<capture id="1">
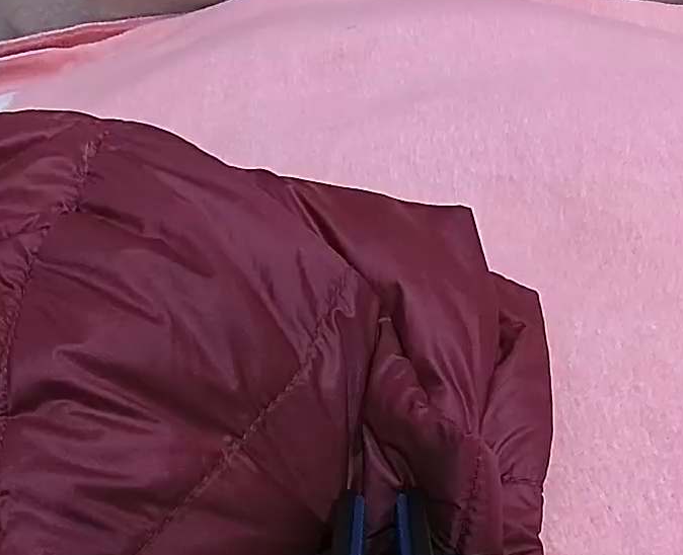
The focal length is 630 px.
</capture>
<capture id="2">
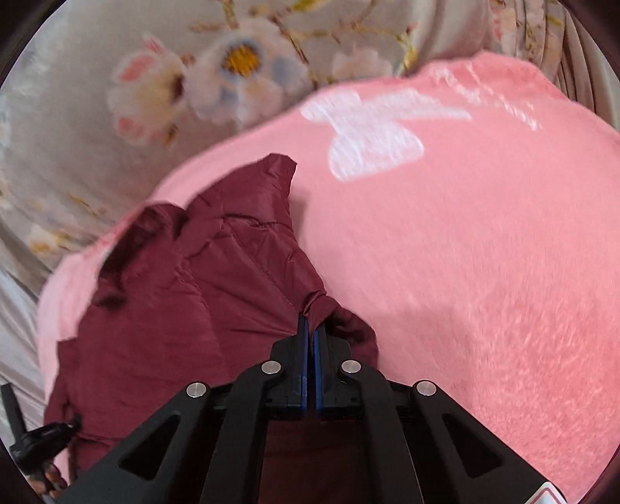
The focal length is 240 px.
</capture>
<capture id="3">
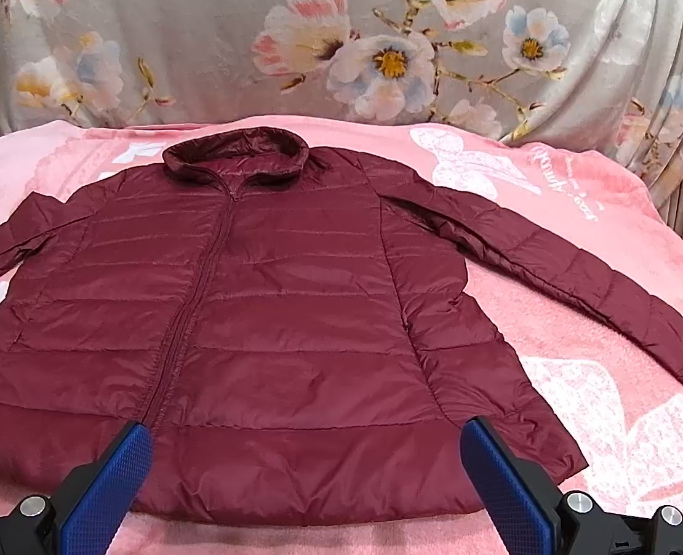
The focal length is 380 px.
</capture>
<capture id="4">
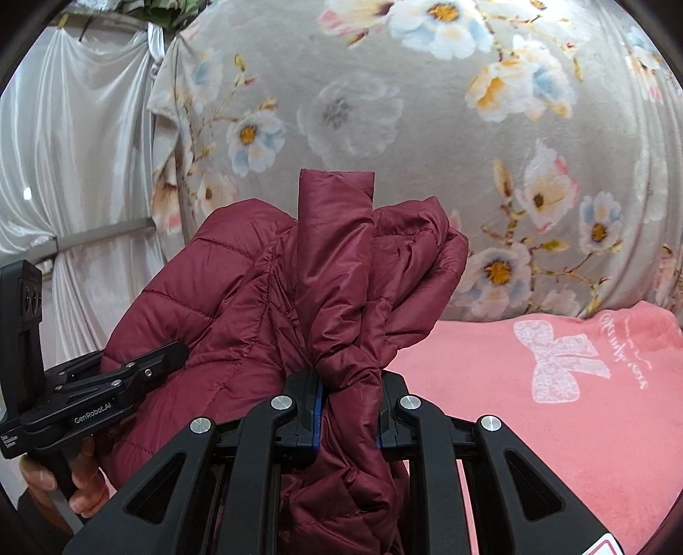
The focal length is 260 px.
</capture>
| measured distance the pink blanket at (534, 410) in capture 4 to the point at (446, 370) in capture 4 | 0.204 m |
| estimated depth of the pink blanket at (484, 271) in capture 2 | 0.119 m |
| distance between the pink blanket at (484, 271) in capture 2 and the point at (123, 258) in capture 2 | 0.470 m |
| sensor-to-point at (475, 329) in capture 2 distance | 0.103 m |
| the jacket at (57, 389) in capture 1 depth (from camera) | 0.095 m |
